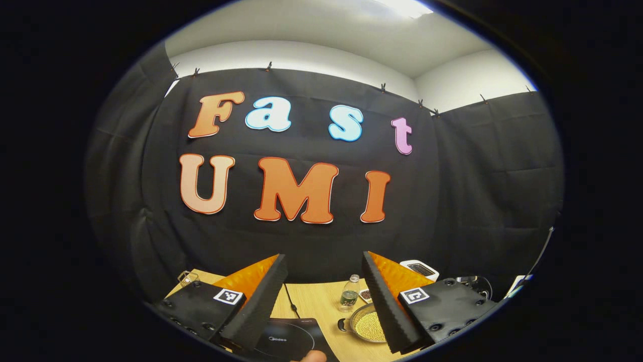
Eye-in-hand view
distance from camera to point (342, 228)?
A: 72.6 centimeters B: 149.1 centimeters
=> A
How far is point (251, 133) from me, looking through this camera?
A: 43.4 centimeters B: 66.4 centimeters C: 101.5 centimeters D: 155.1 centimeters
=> B
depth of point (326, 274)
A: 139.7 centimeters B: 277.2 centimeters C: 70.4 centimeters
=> C
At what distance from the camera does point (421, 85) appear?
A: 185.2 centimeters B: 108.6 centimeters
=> A
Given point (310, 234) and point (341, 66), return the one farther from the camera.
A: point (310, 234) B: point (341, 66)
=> B
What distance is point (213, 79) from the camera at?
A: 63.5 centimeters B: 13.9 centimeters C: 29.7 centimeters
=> A
